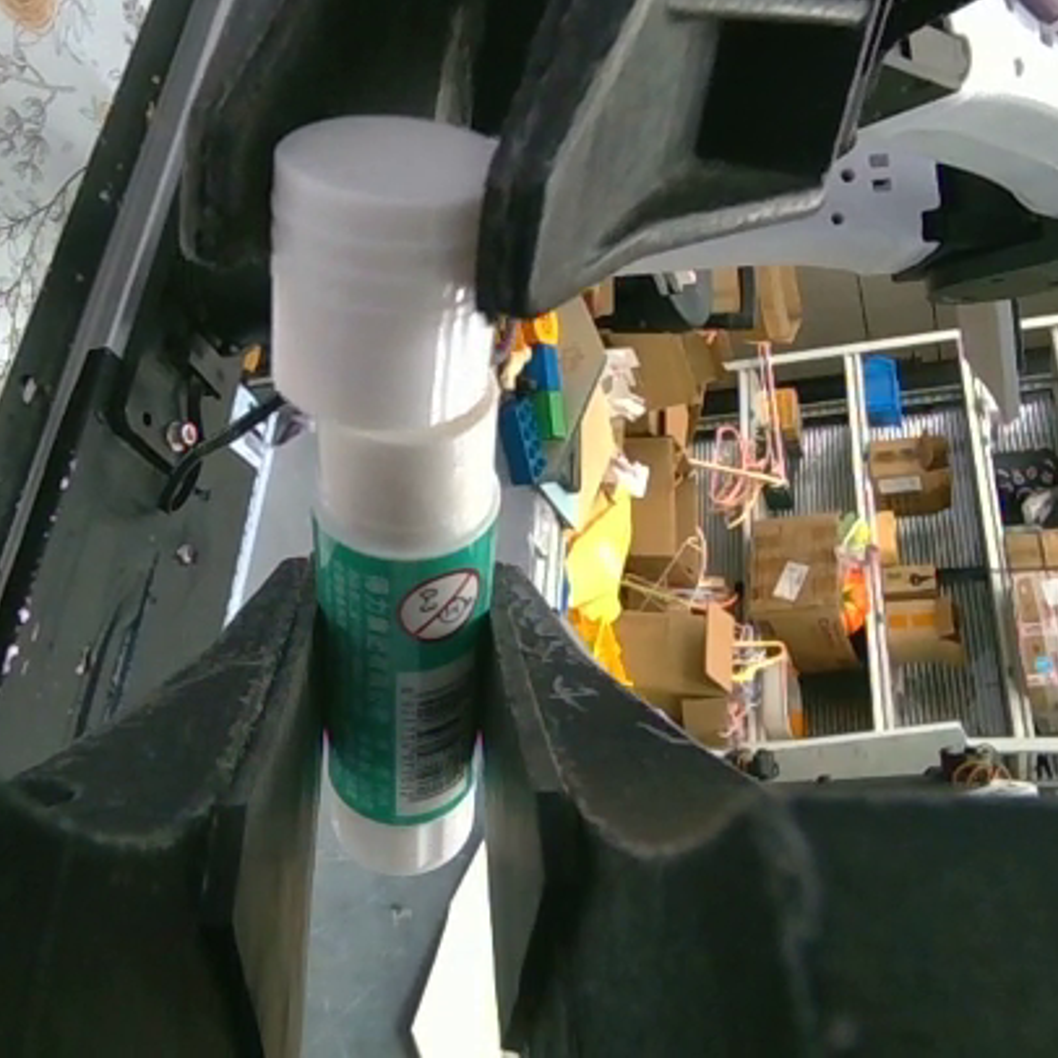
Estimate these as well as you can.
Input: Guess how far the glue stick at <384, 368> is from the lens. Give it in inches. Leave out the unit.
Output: 3.8
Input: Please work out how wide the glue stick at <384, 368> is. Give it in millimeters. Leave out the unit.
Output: 18
